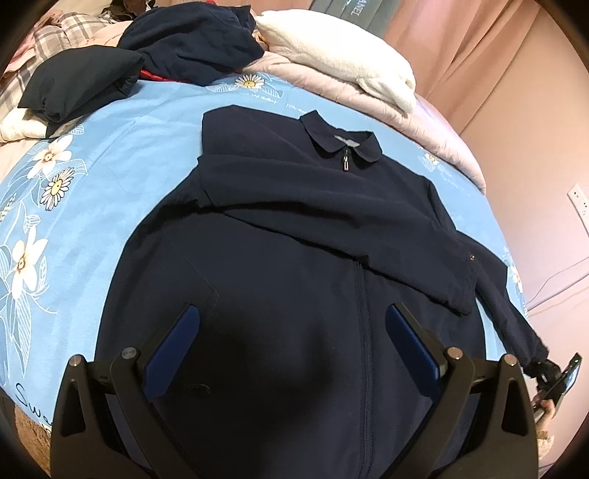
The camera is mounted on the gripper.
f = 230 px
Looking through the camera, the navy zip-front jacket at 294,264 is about 229 mm away.
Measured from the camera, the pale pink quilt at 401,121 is 591 mm away.
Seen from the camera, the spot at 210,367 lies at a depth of 149 mm.
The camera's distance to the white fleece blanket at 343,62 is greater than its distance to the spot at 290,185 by 229 mm.
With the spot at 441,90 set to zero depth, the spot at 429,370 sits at -927 mm.
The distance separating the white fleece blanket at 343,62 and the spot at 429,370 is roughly 687 mm.
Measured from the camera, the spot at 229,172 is 234 mm away.
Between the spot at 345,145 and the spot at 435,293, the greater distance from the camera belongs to the spot at 345,145.
